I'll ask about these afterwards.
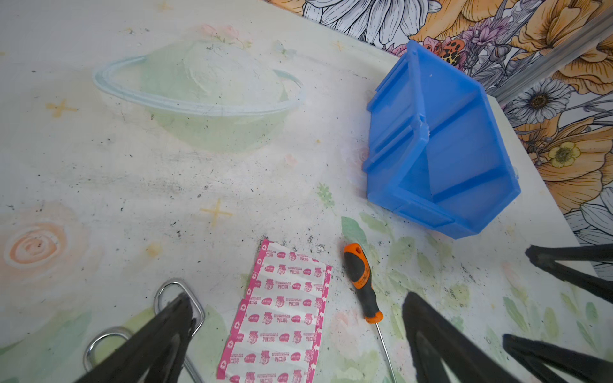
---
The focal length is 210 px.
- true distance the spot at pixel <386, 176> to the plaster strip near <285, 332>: 0.202 m
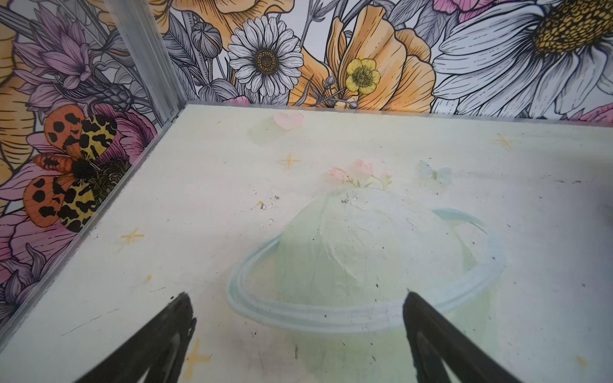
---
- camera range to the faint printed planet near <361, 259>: 0.220 m
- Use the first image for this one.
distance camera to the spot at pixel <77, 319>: 0.167 m
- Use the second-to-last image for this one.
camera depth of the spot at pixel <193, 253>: 0.215 m
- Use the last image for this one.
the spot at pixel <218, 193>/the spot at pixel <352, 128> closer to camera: the spot at pixel <218, 193>
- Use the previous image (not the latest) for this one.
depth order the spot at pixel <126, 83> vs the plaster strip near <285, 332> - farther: the spot at pixel <126, 83>
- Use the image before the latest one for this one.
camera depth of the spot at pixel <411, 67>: 0.309 m
